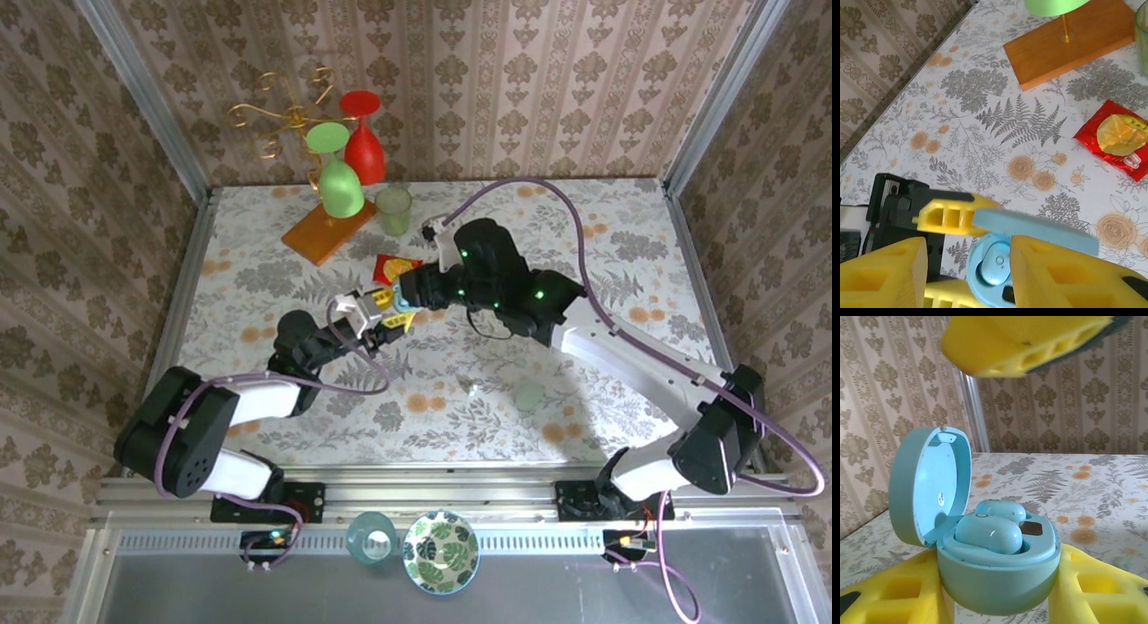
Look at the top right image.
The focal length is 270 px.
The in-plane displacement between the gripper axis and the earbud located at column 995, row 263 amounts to 15 mm right and 42 mm down.
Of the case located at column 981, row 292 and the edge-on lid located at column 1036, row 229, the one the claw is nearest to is the edge-on lid.
